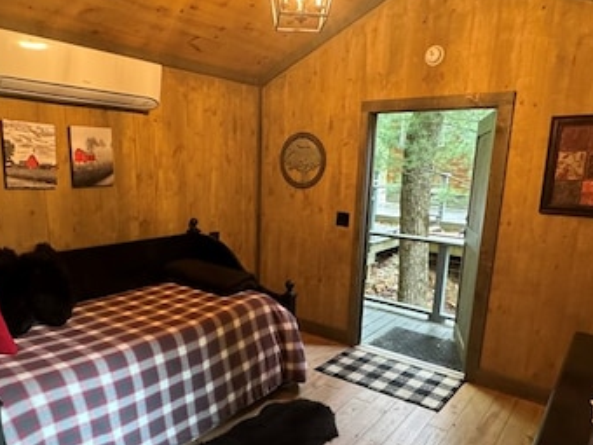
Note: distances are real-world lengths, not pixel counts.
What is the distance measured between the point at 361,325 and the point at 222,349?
1774 millimetres

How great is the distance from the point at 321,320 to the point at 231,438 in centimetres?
172

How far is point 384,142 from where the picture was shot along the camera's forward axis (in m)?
5.86

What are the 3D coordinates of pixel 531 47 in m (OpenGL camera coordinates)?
(1.39, 1.02, -2.86)

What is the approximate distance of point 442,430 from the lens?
2631 mm

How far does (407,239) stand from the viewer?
4.92 meters

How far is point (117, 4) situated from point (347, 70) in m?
1.69

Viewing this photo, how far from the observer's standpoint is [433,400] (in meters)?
2.96

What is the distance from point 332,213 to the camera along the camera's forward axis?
12.4ft

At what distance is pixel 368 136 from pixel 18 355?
268 centimetres

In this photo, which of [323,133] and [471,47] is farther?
[323,133]

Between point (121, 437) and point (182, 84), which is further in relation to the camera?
point (182, 84)

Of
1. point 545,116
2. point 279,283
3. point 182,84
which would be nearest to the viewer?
point 545,116

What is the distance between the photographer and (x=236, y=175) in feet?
13.2

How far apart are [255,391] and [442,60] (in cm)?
246

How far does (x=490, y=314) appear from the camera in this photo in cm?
312

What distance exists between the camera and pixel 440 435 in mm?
2577

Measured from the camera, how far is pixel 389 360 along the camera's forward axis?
356 centimetres

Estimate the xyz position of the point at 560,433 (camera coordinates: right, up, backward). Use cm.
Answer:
(80, -65, -137)

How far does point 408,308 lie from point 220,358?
2.95 meters

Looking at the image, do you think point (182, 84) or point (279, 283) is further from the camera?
point (279, 283)

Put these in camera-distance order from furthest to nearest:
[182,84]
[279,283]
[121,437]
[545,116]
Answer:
[279,283] → [182,84] → [545,116] → [121,437]

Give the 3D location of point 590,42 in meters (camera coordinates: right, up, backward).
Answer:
(1.63, 0.98, -2.69)
